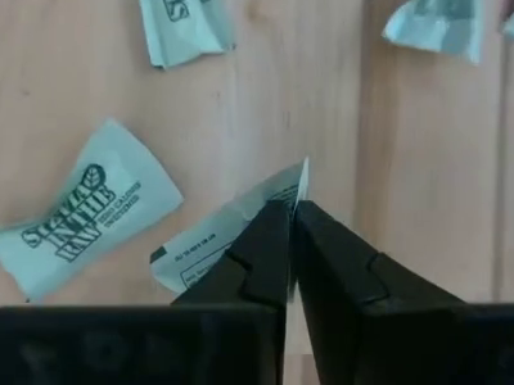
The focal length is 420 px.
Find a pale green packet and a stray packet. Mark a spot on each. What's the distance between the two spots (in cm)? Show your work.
Pale green packet: pixel (189, 32), depth ≈ 13.1 cm
Stray packet: pixel (121, 194), depth ≈ 13.3 cm
Offset in the image plane ≈ 5.6 cm
Depth offset = 13.3 - 13.1 = 0.2 cm
Straight-line distance = √(offset in the image plane² + depth offset²) = √(5.6² + 0.2²) = 5.6 cm
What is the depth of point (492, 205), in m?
0.13
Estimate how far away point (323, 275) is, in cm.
7.7
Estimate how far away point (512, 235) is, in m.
0.13
